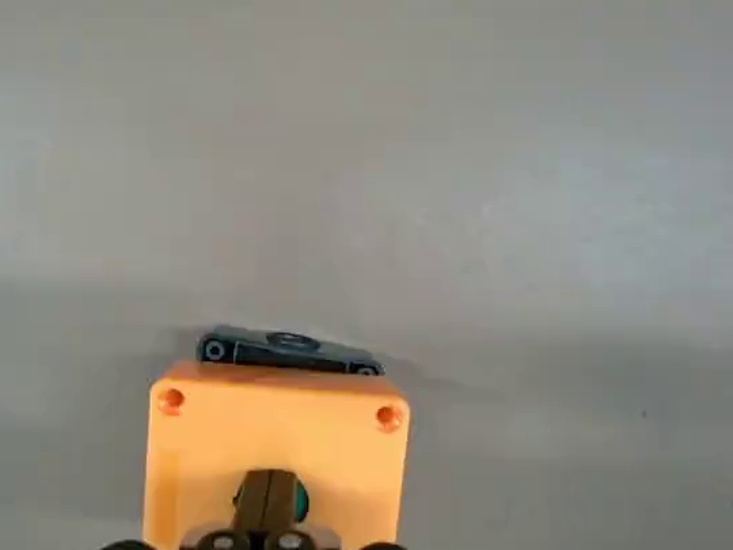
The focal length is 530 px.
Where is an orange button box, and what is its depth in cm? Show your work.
Location: (276, 439)
Opposite edges: (147, 456), (403, 470)
Apparent size = √((403 - 147)² + (470 - 456)²) = 256 px
Actual size ≈ 7.6 cm
Distance from the camera = focal length × actual size / apparent size = 530 × 7.6 / 256 = 15.7 cm
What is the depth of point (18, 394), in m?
0.227
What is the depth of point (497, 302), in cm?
23.0
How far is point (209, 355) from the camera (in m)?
0.193
